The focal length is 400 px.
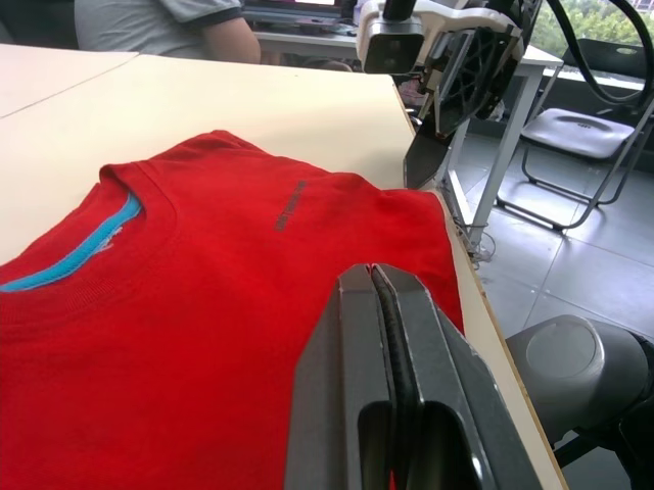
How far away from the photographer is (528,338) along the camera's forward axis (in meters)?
0.350

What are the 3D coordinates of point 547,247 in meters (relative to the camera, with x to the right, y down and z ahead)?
(0.839, 0.013, 1.483)

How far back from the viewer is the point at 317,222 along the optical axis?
0.711ft

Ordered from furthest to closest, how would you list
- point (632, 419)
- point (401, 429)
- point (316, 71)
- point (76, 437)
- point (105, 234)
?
point (316, 71)
point (632, 419)
point (105, 234)
point (76, 437)
point (401, 429)

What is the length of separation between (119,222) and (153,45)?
2.735ft

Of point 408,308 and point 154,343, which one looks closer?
point 408,308

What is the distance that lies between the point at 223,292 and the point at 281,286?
2.5 cm

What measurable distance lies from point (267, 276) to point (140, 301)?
0.053 m

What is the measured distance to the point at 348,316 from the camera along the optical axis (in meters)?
0.070

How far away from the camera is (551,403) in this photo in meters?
0.323

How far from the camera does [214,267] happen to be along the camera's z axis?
179 millimetres

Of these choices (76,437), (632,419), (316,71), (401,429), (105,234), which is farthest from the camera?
(316,71)

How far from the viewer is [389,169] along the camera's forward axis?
1.052 ft

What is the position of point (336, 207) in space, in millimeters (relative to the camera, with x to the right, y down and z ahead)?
(8, -21, 233)

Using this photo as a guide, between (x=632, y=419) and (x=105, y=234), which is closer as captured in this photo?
(x=105, y=234)

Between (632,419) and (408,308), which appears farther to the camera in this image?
(632,419)

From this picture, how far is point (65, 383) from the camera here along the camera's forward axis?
133mm

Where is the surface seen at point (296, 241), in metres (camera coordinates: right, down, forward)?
(-0.013, -0.001, 0.201)

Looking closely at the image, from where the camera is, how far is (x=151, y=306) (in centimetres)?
16.2

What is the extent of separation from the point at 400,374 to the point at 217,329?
107 millimetres

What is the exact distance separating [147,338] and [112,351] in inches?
0.48

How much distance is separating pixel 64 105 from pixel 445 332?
0.495 meters

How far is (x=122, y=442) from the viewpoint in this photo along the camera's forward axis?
119 mm
